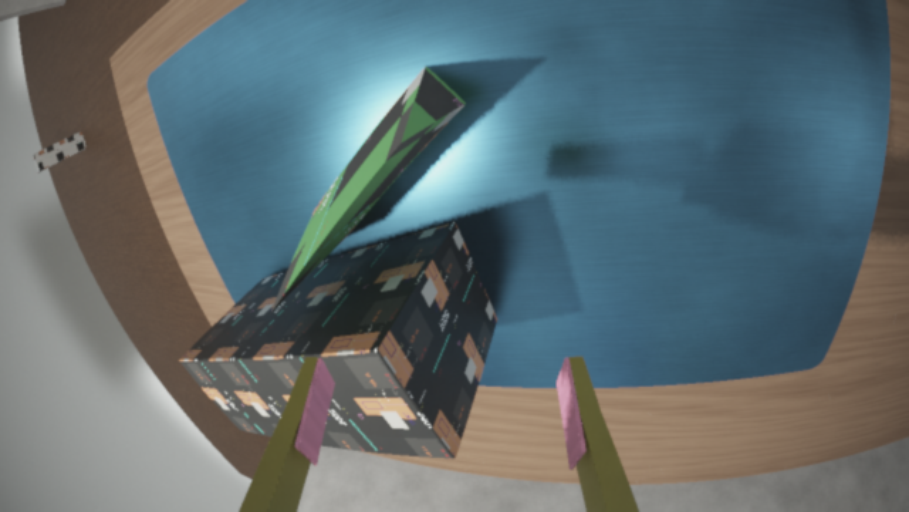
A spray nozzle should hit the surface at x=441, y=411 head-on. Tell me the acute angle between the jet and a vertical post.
90°
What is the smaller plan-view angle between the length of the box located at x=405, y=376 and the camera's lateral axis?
23°
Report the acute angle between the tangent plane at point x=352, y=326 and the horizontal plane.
90°
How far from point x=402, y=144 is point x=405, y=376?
4 in
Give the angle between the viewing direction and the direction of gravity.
35°
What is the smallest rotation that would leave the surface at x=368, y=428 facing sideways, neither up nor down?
90°
